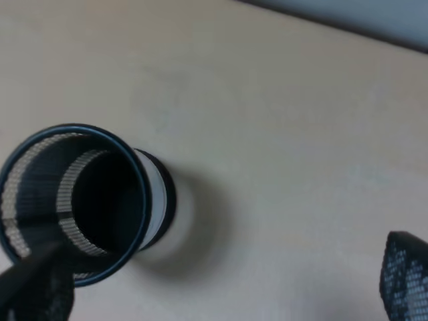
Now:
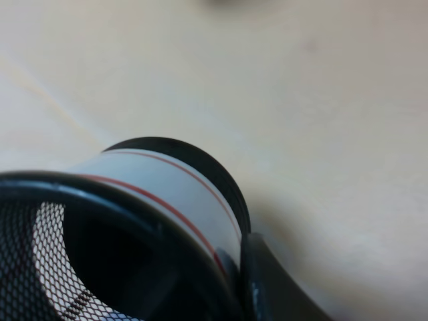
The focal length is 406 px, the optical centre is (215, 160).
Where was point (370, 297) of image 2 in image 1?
out of view
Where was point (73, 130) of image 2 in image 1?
out of view
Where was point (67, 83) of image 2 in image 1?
out of view
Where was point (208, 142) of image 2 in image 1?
out of view
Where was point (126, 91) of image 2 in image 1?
out of view
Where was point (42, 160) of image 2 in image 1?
out of view
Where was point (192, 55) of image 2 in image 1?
out of view
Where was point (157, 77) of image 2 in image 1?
out of view
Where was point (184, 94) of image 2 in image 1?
out of view
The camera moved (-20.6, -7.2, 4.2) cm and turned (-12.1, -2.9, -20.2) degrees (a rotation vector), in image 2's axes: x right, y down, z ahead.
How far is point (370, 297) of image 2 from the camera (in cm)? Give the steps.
Same point in image 1: out of view, so can't triangulate
Depth ≈ 28.8 cm
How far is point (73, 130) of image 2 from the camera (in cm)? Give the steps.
Same point in image 1: out of view, so can't triangulate
Depth ≈ 30.6 cm
